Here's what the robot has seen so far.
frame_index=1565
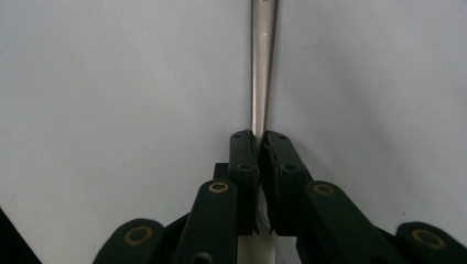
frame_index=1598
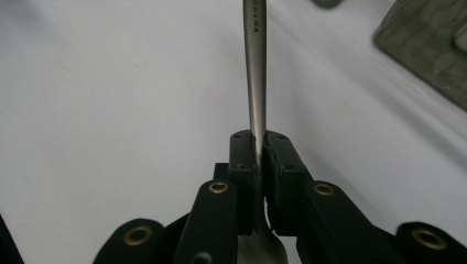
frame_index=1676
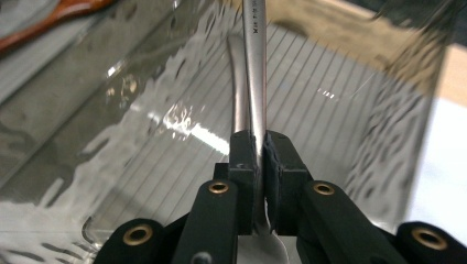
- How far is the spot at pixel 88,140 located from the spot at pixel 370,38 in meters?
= 0.232
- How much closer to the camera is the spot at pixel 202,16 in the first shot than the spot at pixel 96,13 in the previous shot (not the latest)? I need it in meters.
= 0.090
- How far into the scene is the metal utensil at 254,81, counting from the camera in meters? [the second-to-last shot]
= 0.088
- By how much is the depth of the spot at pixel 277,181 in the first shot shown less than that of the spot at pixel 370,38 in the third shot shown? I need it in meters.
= 0.136
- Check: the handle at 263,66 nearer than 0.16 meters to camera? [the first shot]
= Yes
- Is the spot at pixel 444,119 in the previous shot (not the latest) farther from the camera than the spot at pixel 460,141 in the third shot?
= No
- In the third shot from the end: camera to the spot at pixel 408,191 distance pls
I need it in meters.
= 0.107
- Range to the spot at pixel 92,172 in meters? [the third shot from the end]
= 0.110
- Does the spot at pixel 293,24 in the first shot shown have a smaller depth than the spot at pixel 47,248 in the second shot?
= Yes
